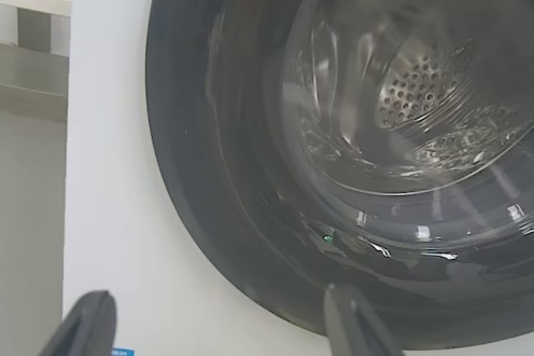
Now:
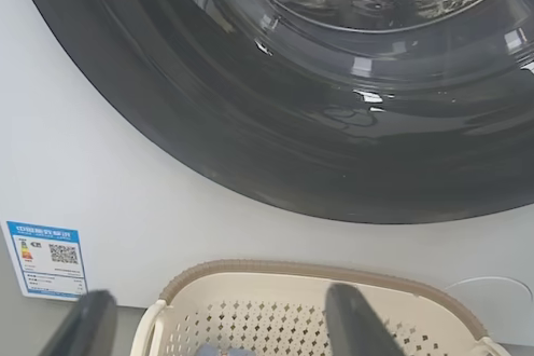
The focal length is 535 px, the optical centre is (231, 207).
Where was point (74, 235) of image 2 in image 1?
[130, 354]
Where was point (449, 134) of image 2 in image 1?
[461, 279]
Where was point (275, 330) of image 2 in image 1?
out of view
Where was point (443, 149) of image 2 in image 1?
[457, 290]
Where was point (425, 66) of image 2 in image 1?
[438, 224]
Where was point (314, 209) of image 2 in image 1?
hidden
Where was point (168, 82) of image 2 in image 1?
[257, 236]
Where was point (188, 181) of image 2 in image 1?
[245, 309]
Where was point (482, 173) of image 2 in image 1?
[485, 308]
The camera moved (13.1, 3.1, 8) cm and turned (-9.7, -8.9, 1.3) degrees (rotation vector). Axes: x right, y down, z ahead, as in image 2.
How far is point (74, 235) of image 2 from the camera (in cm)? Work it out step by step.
Match in image 1: (130, 354)
Lens distortion: small
Without the rotation = (130, 354) rotated by (9.7, 8.9, -1.3) degrees = (218, 260)
Parallax in x = 218 - 74 = 144 px
Pixels from centre = 218 - 231 = -13 px
Depth = (focal length * move right - pixels from centre * move ahead) / parallax = (535 * 13.1 - (-13) * 8) / 144 = (7008.5 - (-104)) / 144 = 7112.5 / 144 = 49.4 cm
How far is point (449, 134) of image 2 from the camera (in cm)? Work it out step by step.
Match in image 1: (461, 279)
Lens distortion: small
Without the rotation = (461, 279) rotated by (9.7, 8.9, -1.3) degrees = (566, 183)
Parallax in x = 566 - 449 = 117 px
Pixels from centre = 566 - 231 = 335 px
Depth = (focal length * move right - pixels from centre * move ahead) / parallax = (535 * 13.1 - 335 * 8) / 117 = (7008.5 - 2680) / 117 = 4328.5 / 117 = 37.0 cm
